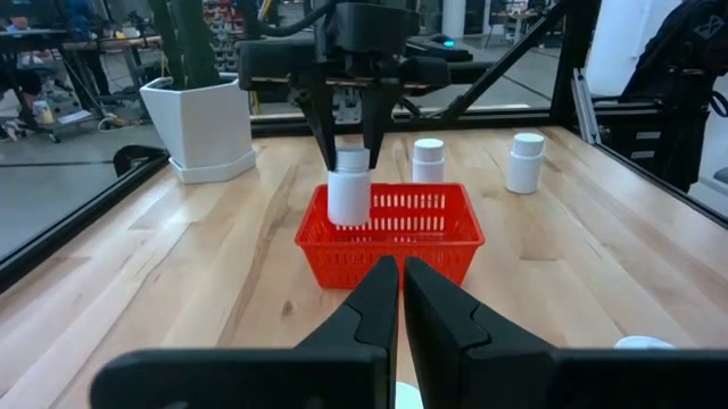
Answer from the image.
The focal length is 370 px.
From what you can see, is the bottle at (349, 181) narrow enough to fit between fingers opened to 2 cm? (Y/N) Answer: N
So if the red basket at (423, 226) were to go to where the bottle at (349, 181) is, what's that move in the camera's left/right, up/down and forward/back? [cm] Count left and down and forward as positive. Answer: 7.7, -4.4, -7.2
